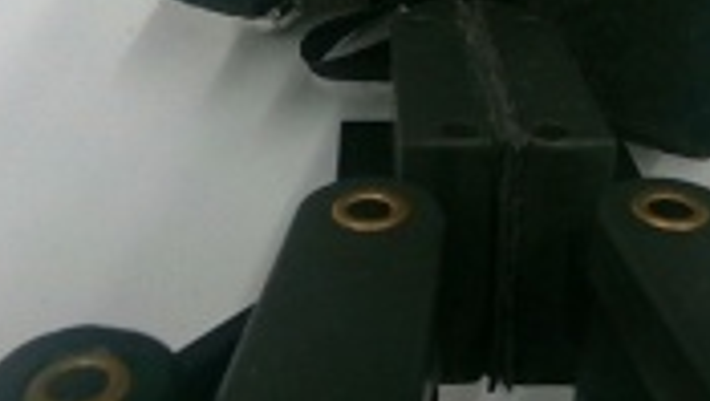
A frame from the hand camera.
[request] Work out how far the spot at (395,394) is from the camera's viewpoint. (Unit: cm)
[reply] It's about 5.9cm away.
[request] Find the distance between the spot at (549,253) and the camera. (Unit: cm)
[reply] About 8.2cm from the camera.
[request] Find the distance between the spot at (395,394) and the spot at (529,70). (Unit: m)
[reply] 0.044m
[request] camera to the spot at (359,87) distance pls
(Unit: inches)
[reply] The depth is 4.0in.
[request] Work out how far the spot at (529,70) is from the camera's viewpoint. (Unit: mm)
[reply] The depth is 91mm.
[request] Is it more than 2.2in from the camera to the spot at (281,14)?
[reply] Yes
